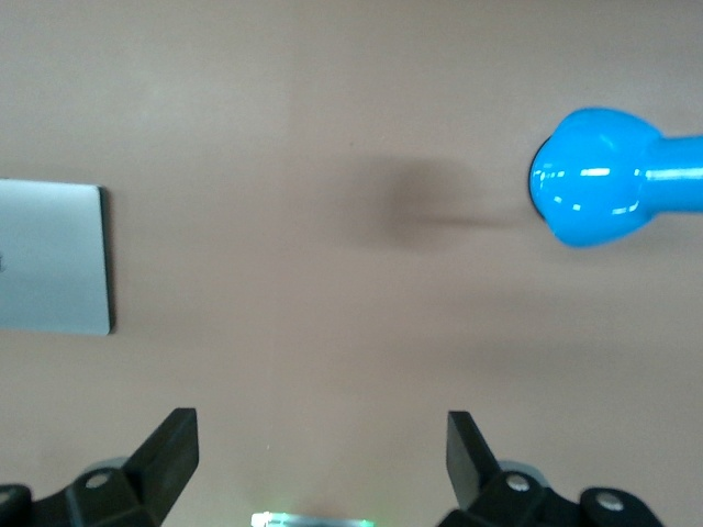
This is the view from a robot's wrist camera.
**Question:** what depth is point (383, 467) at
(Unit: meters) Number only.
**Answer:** 0.658

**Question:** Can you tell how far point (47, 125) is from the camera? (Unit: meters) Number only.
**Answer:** 0.553

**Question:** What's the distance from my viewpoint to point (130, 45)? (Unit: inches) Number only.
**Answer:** 21.0

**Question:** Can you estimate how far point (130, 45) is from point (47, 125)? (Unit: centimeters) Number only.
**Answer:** 15.3

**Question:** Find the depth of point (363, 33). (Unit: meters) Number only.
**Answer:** 0.529

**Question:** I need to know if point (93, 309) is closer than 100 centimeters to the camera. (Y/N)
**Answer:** Y

